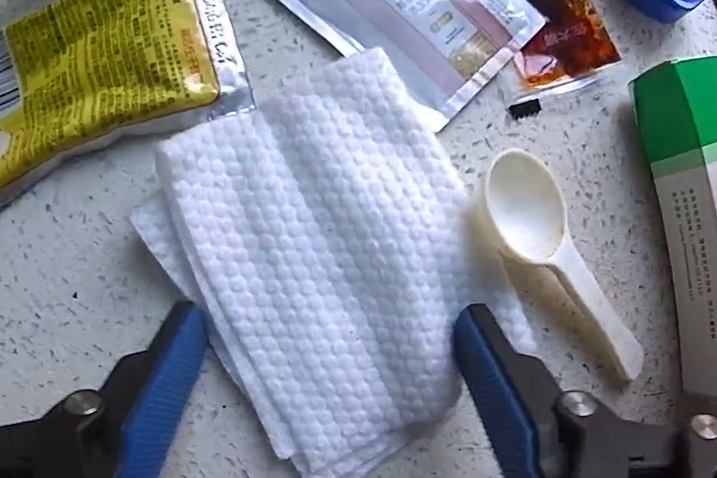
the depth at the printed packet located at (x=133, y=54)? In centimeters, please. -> The depth is 12.4 centimeters.
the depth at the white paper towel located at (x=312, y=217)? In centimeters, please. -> The depth is 11.8 centimeters.
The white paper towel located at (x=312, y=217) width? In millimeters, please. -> Close to 76 millimeters.
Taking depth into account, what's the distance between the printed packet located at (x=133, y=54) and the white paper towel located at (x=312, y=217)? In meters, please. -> Around 0.070 meters, point to point.
